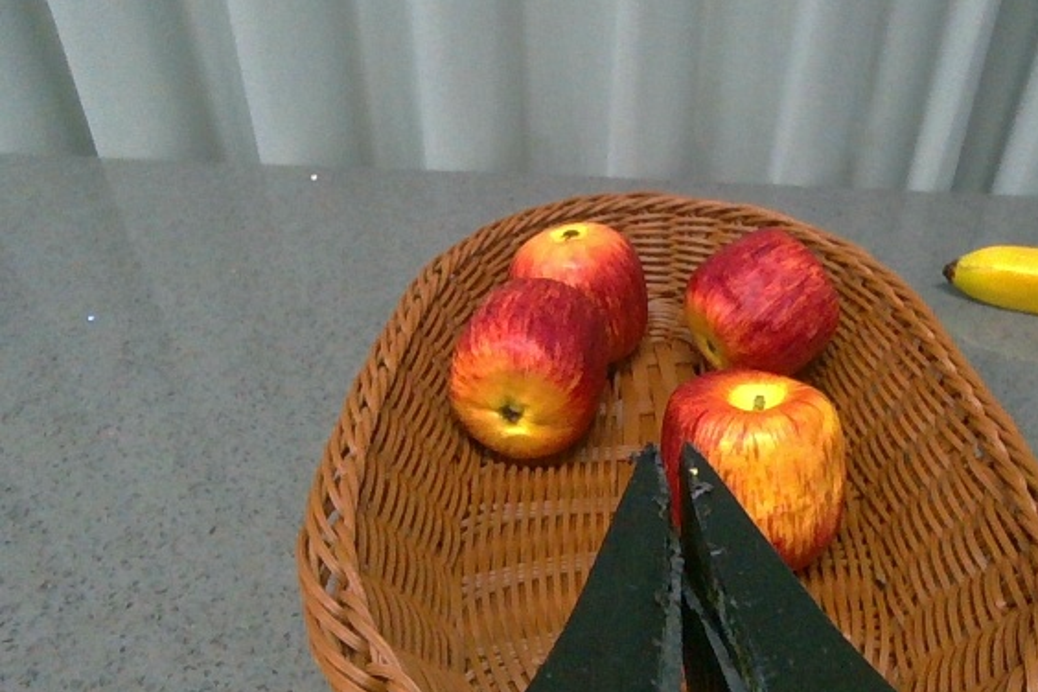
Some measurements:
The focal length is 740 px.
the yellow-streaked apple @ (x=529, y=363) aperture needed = 6.2 cm.
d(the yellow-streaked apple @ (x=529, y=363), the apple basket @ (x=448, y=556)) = 7.7 cm.
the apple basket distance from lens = 26.8 cm.
